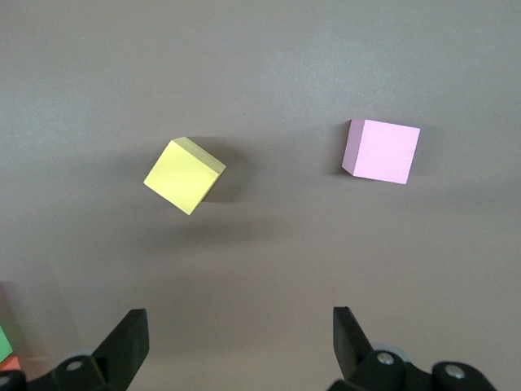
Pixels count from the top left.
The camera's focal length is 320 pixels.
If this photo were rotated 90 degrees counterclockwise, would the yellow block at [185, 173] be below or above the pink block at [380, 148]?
below

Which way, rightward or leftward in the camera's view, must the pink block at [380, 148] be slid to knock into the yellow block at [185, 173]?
leftward

